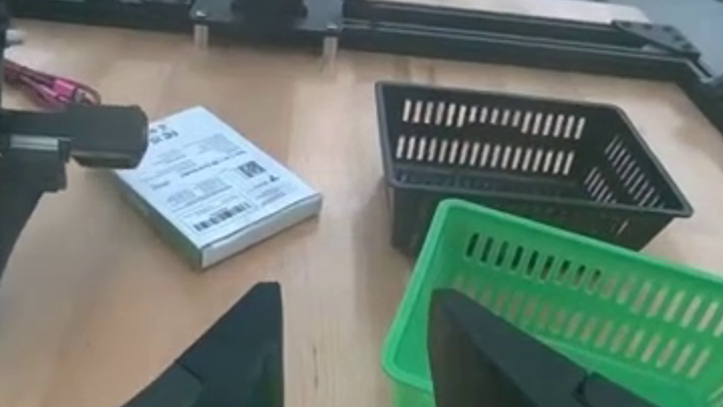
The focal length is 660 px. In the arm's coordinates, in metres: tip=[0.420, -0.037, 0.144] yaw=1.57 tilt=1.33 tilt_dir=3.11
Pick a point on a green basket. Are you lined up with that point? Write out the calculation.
Green basket: pixel (683, 335)
Spot straight below the gripper: below the picture
Offset right in the picture ~ 0.172 m
Offset up in the picture ~ 0.133 m
Picture right, in the arm's axes = (cos(yaw), sin(yaw)) = (cos(1.57), sin(1.57)) = (0.001, 1.000)
Picture up, in the arm's axes = (-sin(yaw), cos(yaw)) = (-1.000, 0.001)
Move = offset right * picture right + offset up * picture up = 0.172 * (0.001, 1.000) + 0.133 * (-1.000, 0.001) = (-0.133, 0.172) m
Goal = tip + move = (0.420, -0.037) + (-0.133, 0.172) = (0.287, 0.135) m
Length of the move = sqrt((-0.133)**2 + 0.172**2) = 0.217 m
Lined up (within 0.02 m)? 0.217 >= 0.02, so no
